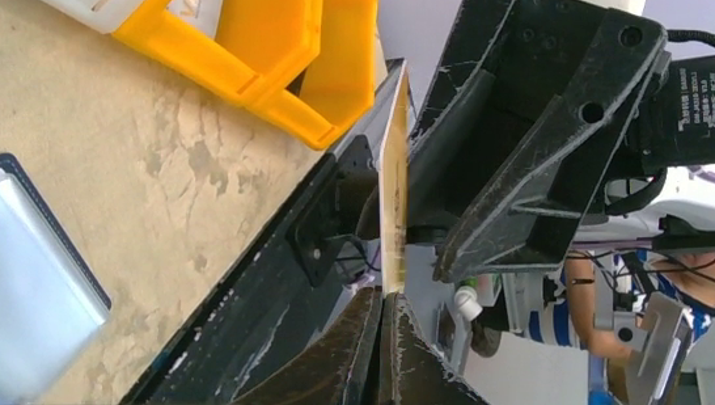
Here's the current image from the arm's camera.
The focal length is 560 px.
In this picture, how far from the camera is point (465, 11)? (Unit: cm)
21.8 centimetres

Answer this for the image: point (194, 47) closer to the camera than point (283, 252)?
yes

Depth to point (578, 159), please. (Unit: cm)
20.3 centimetres

Based on this photo, what's the distance between point (578, 159) and point (18, 313)? (Unit: cm)
26.2 centimetres

Which is closer to where the photo was taken from, point (91, 202) or point (671, 81)?
point (671, 81)

